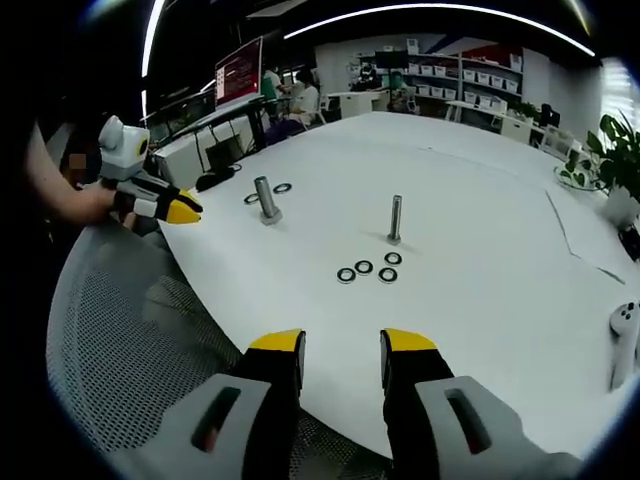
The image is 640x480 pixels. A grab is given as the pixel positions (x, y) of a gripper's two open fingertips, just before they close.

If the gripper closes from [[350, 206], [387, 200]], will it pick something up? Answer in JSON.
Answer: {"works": false, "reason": "misses"}

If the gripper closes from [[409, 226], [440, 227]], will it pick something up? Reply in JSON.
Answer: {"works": false, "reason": "misses"}

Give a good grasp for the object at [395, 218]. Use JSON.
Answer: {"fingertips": [[379, 223], [411, 217]]}

